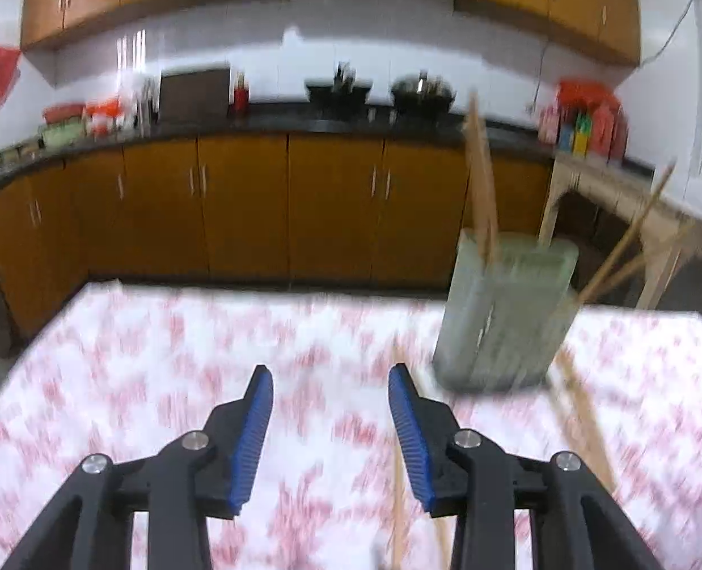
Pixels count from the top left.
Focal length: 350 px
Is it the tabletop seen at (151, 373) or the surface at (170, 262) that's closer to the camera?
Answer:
The tabletop seen at (151, 373)
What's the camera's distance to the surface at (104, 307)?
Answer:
396 millimeters
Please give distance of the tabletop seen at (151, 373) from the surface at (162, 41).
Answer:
2066 millimeters
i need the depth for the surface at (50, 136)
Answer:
1316 millimeters
